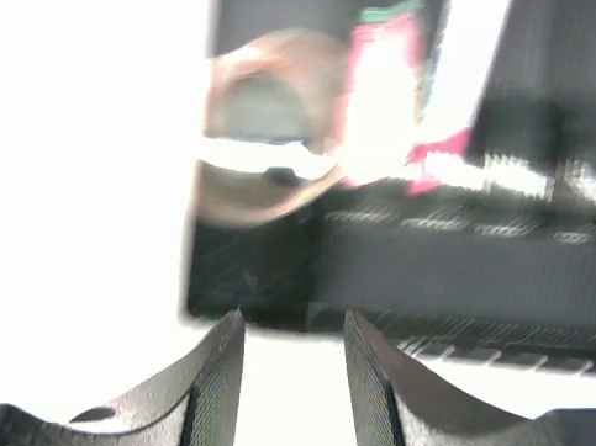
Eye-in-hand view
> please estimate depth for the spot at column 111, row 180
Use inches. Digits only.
11.6
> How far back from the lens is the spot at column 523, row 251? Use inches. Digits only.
11.9
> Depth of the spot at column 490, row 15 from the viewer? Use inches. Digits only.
11.3
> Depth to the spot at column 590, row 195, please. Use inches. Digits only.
11.8
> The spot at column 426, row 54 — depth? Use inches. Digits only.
11.4
